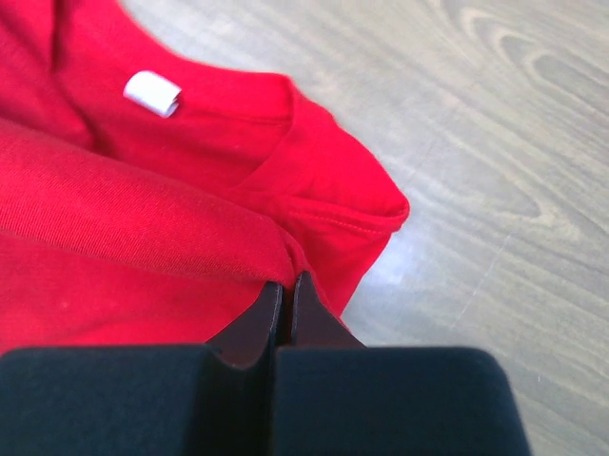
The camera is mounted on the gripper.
Along the image's vertical axis, the red cloth at x=148, y=225 is displaced from the small white label in this direction: down.
Camera depth of the red cloth at x=148, y=225 relative to the small white label: closer.
With the camera unmoved, the horizontal direction the small white label must move in to be centred is right.
